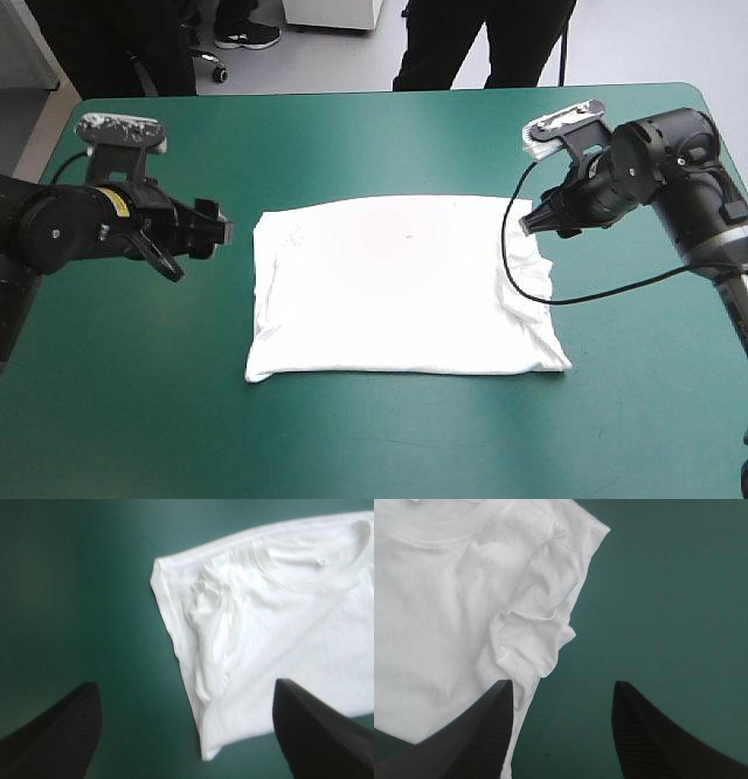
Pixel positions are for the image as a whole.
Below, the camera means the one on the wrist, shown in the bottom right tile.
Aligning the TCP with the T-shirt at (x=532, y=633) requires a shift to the left.
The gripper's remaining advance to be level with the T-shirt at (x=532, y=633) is 17.3 cm.
